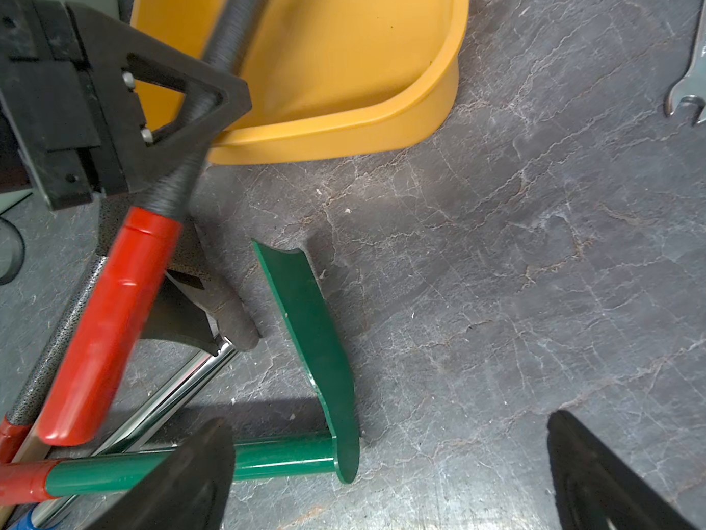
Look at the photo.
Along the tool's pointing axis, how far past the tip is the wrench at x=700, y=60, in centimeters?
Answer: 15.5 cm
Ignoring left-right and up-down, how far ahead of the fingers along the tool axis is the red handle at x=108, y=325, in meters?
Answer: 0.060 m
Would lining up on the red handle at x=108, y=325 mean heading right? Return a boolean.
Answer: false
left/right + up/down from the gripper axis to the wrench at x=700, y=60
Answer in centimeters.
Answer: 17.4 cm to the right; 9.1 cm up
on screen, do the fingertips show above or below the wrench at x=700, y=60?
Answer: below
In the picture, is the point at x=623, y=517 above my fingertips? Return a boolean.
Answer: false
